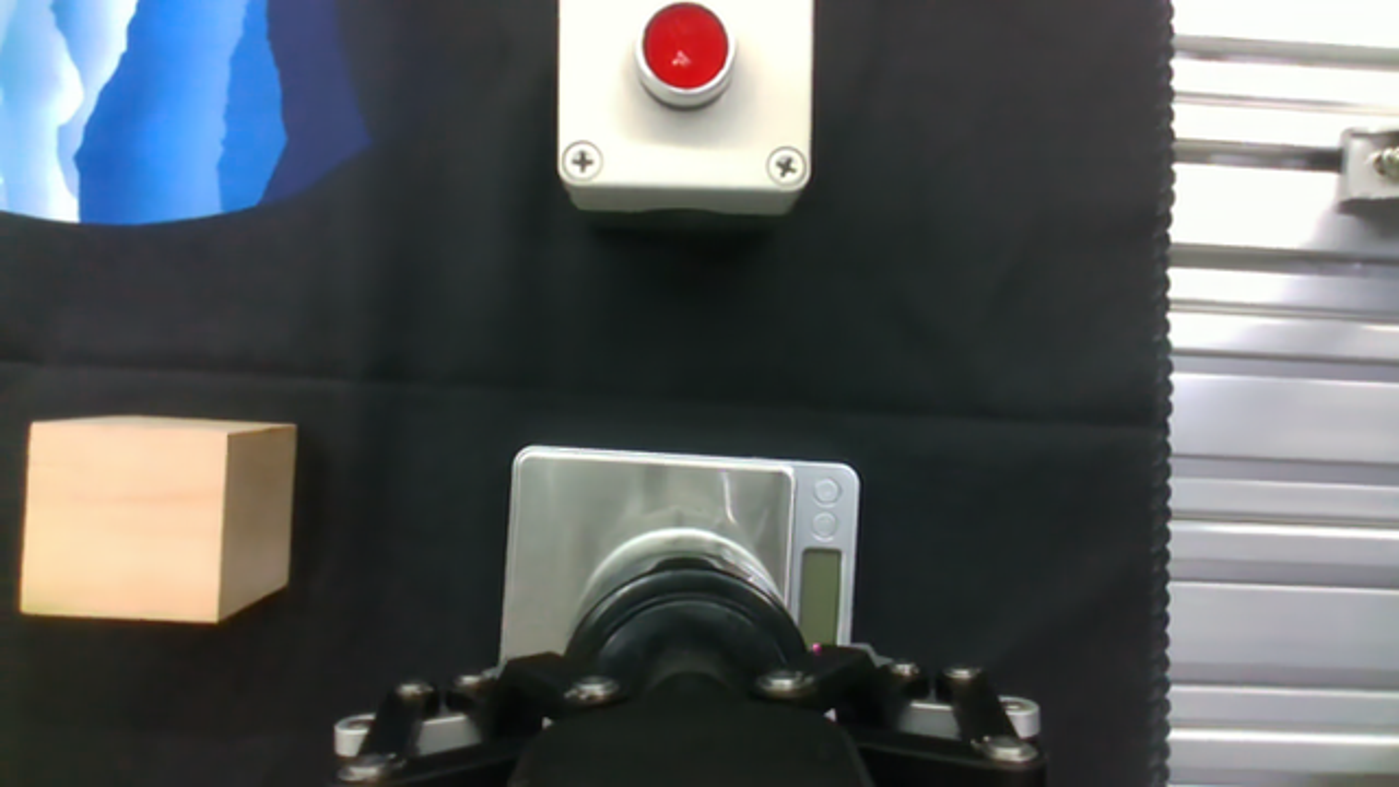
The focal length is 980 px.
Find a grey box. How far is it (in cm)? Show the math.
Location: (683, 127)
Opposite edges: (558, 108), (812, 108)
Size in pixels = 812 - 558 = 254 px
Actual size ~ 7.4 cm
Distance = focal length * actual size / size in pixels = 980 * 7.4 / 254 = 28.6 cm
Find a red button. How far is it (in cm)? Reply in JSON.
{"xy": [683, 40], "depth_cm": 27.7}
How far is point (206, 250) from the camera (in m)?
0.366
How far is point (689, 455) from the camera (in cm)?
36.6
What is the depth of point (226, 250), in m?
0.366
